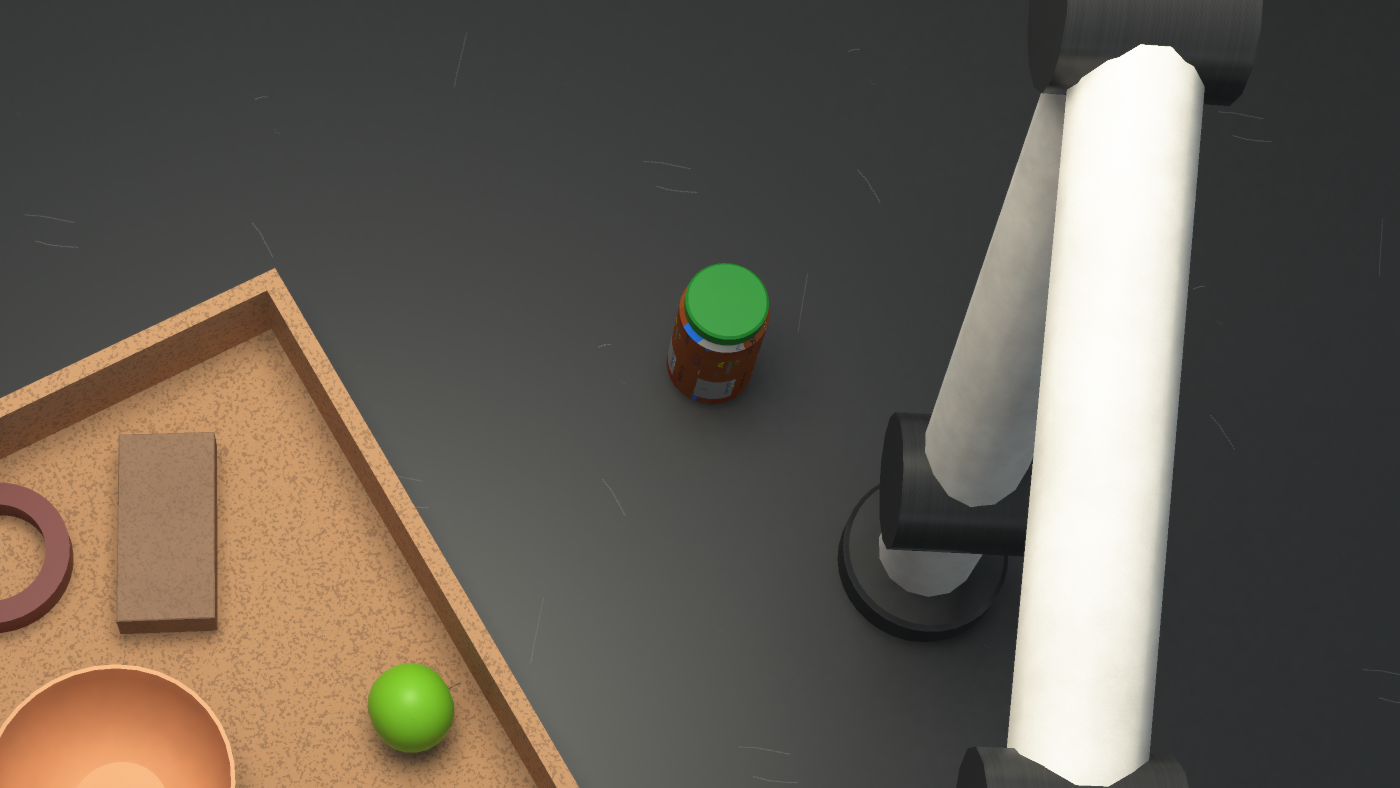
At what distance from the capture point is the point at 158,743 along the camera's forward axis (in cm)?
186.2

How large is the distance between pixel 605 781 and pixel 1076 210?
713 millimetres

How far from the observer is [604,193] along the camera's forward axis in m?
2.09

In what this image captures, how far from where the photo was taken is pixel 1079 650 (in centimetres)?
132.2

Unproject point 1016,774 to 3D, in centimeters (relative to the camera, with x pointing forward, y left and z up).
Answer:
(131.1, -16.3, -19.6)

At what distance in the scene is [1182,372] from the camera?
2.09 meters

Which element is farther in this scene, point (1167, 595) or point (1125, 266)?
point (1167, 595)

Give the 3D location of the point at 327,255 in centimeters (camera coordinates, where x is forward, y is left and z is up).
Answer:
(204.4, 29.9, 11.1)

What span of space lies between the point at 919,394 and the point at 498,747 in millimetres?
447

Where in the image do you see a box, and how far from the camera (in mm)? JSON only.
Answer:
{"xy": [167, 533], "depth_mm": 1904}

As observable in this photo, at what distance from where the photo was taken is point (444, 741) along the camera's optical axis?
189.8 cm

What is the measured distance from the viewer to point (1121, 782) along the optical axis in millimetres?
1315

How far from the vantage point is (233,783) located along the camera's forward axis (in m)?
1.79

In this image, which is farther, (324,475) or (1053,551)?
(324,475)

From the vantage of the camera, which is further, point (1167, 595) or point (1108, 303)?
point (1167, 595)

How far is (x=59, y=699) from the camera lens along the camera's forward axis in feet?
5.99

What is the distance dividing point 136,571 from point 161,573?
0.72 inches

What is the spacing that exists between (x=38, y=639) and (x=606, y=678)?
0.42 meters
